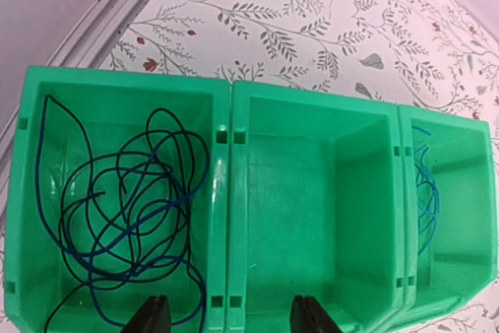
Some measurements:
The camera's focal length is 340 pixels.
[request] Sideways, where's the green three-compartment bin seen at (304, 210) compared to the fingertips, in centimeters? Format: JSON Count left as positive.
[reply] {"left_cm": -6.0}
[request] How much more must the gripper move forward for its fingers to be level with the green three-compartment bin seen at (304, 210), in centimeters? Format: JSON
[reply] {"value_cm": 15.5}
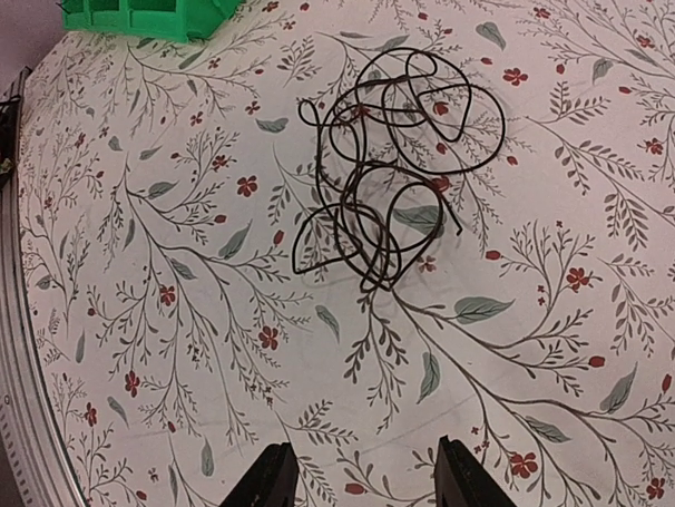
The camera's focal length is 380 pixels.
[request] Sideways, where's the green three-compartment bin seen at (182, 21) compared to the fingertips, in centimeters? Format: JSON Positive means left.
[reply] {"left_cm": 15.6}
[request] How much more must the gripper move forward for its fingers to be level with the green three-compartment bin, in centimeters? Format: JSON
[reply] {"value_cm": 27.0}
